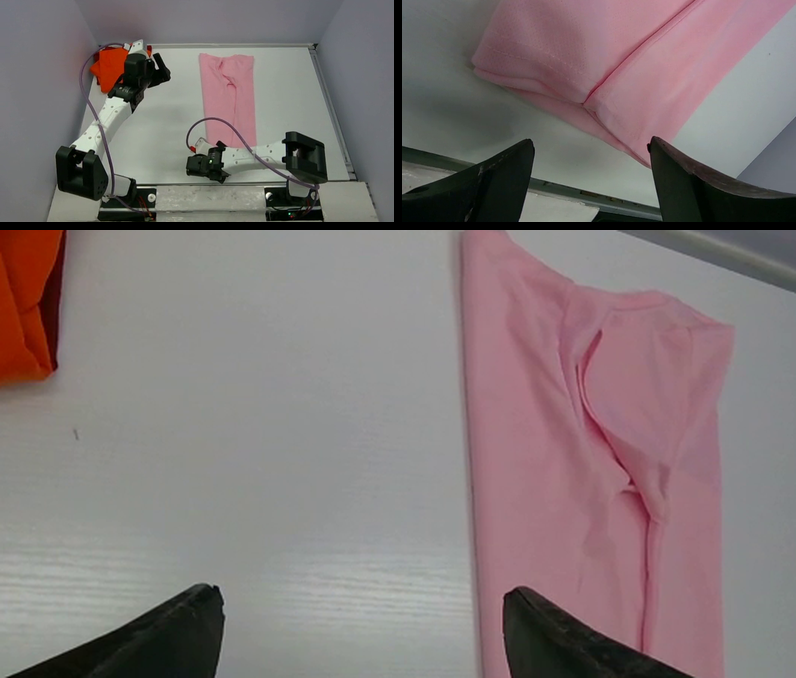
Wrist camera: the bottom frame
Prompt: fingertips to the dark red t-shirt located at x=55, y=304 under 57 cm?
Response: Yes.

